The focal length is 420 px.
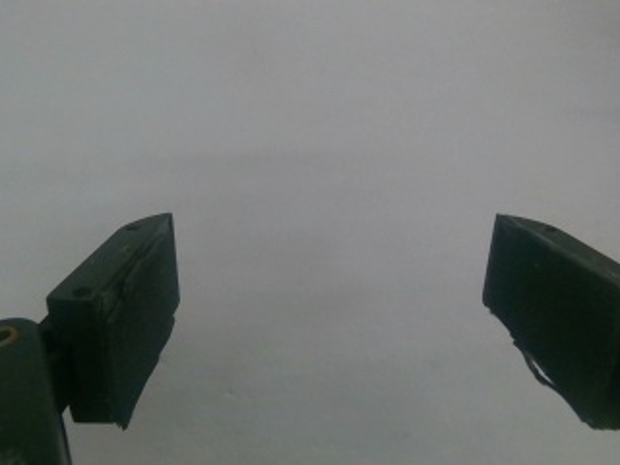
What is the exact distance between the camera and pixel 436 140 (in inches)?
7.64

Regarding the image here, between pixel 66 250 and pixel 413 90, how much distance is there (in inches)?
6.72

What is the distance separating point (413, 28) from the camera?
9.48 inches

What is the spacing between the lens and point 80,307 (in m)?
0.061

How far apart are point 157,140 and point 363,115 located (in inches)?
3.62

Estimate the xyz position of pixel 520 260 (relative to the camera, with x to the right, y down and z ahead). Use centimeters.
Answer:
(4.4, 0.6, 9.1)

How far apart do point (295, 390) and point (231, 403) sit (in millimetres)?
19

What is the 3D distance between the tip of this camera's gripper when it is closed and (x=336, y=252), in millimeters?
42

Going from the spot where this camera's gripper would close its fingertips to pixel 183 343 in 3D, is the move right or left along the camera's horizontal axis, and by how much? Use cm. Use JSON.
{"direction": "left", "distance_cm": 4.3}

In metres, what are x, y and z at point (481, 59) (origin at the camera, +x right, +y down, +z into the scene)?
(0.094, -0.096, 0.235)

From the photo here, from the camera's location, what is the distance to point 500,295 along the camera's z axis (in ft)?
0.316

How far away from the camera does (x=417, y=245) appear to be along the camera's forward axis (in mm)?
161

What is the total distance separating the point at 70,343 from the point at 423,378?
4.17 inches

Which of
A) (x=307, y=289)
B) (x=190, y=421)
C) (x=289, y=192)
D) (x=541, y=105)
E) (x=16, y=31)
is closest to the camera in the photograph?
(x=190, y=421)

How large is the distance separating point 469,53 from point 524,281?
18.8 cm

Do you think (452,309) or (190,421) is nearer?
(190,421)

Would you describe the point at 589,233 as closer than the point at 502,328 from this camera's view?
No

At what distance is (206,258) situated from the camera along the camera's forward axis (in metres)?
0.144

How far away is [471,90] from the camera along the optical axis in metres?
0.219

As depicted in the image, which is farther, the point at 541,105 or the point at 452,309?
the point at 541,105

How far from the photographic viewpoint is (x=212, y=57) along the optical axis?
0.655ft

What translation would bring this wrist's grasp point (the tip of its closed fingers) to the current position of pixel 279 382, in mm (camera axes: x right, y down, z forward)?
(-13, 43, 14)

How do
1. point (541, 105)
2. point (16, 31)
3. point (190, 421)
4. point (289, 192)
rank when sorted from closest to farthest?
1. point (190, 421)
2. point (289, 192)
3. point (16, 31)
4. point (541, 105)

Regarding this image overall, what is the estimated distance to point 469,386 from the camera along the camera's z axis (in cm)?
13.6

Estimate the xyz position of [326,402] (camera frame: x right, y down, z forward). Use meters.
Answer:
(0.005, 0.051, 0.125)

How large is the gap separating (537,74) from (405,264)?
157mm

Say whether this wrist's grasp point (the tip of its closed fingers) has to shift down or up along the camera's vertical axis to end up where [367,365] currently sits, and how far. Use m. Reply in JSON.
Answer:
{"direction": "down", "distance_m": 0.040}
